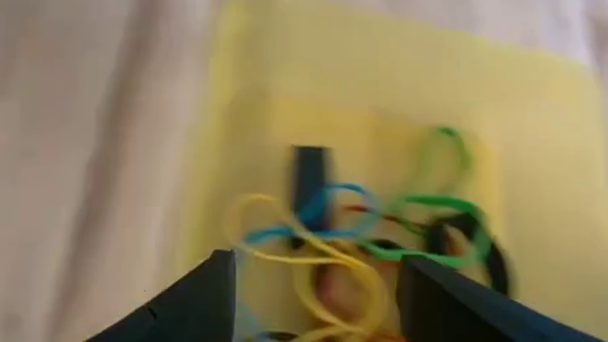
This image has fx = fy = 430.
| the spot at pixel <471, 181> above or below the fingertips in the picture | Above. |
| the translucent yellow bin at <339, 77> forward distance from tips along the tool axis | 14.2 cm. |
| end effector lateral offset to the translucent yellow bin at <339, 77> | 2.1 cm right. |
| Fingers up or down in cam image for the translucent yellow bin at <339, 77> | Up. |
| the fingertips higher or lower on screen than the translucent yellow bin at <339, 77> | Lower. |
